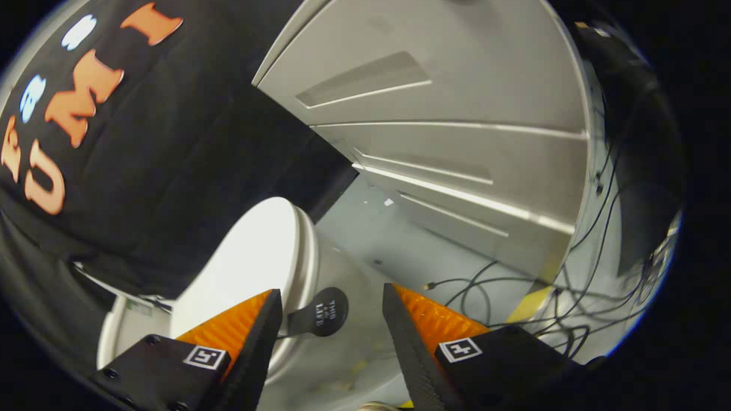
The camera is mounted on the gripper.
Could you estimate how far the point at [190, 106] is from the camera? 18.1 in
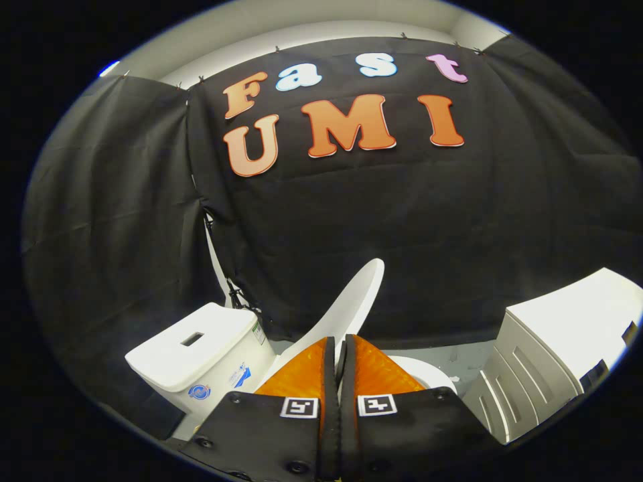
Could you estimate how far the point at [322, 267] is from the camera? 43.7 in
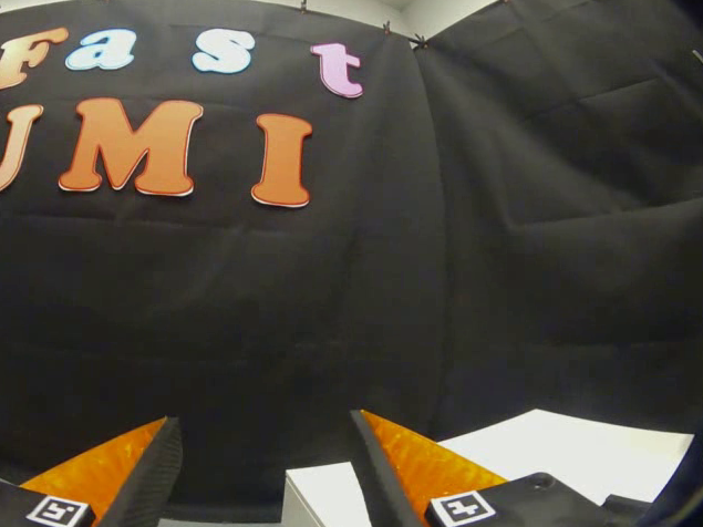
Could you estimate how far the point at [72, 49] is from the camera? 29.8 in
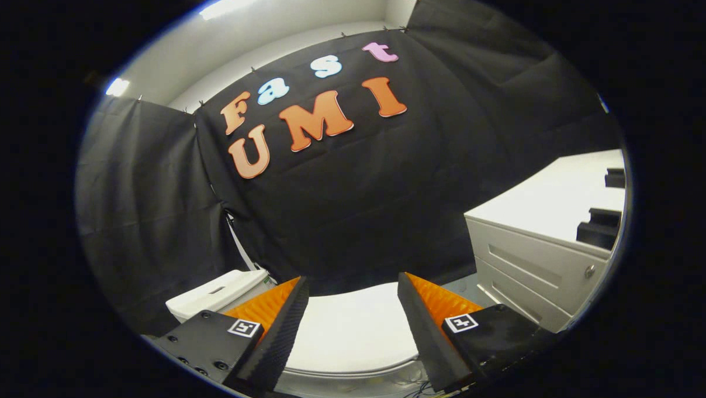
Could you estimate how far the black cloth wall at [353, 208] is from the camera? 37.7 in
